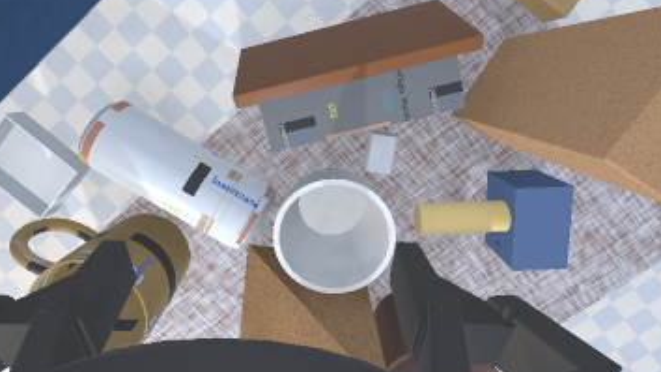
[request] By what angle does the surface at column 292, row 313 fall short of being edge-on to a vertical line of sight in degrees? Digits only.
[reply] 34
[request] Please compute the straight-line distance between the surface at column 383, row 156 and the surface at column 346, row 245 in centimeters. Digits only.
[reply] 7.6
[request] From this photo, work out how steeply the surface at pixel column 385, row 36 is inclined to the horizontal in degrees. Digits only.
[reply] 64
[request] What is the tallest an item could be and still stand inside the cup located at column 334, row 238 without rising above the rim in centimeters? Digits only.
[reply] 6.3
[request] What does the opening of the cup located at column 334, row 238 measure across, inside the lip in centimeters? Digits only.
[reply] 7.2
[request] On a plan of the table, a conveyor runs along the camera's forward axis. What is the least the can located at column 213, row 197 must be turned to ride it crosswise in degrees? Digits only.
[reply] 32
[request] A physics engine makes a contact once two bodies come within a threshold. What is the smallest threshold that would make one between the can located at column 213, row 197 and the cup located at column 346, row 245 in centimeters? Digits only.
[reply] 0.7
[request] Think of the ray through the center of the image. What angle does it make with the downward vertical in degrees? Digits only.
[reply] 17
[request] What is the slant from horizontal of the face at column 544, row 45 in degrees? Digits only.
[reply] 90
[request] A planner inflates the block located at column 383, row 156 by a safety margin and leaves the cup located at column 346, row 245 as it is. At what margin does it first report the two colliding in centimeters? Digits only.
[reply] 0.7
